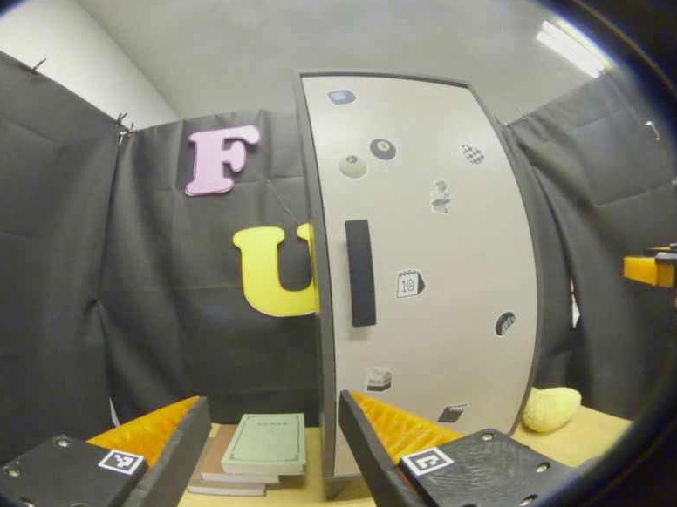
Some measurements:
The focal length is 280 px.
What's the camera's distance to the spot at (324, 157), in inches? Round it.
17in

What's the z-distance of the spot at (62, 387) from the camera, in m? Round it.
0.45m

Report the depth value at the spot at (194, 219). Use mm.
941mm

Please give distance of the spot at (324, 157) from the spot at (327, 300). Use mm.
258mm

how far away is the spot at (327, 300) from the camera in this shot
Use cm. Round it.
40cm

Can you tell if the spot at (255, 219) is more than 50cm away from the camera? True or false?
true

